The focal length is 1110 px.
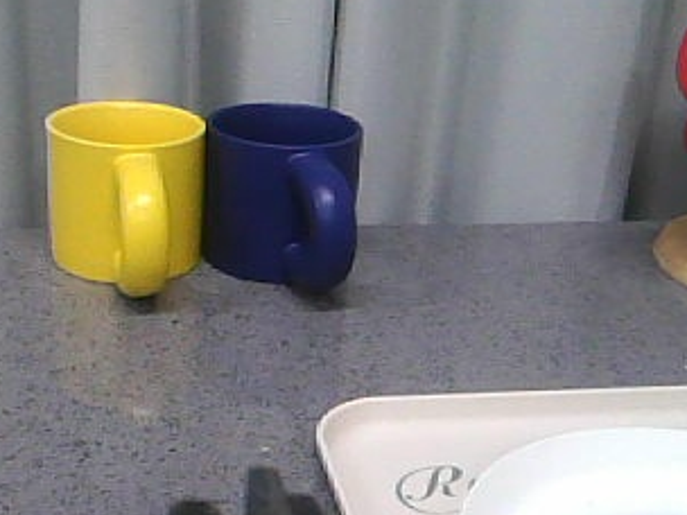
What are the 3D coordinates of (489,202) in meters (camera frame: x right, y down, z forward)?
(0.095, -0.036, 0.744)

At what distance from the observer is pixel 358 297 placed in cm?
62.4

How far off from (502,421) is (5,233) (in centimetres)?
33.4

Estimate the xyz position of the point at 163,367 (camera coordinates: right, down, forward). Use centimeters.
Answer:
(-8.6, 5.3, 52.6)

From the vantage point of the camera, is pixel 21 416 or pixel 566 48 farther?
pixel 566 48

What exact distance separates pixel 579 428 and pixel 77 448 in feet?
0.73

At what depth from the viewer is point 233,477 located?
0.45 metres

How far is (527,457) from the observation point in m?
0.45

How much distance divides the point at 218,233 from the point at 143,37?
0.403 ft

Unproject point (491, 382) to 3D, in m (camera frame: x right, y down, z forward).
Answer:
(0.071, 0.061, 0.543)

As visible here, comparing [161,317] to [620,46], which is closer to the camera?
[161,317]

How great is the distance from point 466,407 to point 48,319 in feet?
0.72

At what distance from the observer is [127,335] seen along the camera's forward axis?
555mm

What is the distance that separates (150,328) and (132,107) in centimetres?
15.6

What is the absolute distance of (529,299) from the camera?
0.64m

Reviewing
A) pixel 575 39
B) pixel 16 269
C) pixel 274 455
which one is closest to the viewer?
pixel 274 455

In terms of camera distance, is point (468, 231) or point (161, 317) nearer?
point (161, 317)

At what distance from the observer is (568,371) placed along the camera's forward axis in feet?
1.84

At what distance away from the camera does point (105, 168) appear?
0.58m

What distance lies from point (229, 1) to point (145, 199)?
0.16 meters

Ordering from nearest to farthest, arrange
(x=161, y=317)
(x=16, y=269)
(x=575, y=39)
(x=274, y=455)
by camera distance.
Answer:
1. (x=274, y=455)
2. (x=161, y=317)
3. (x=16, y=269)
4. (x=575, y=39)

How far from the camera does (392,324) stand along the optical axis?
594 millimetres

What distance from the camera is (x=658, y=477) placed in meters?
0.46
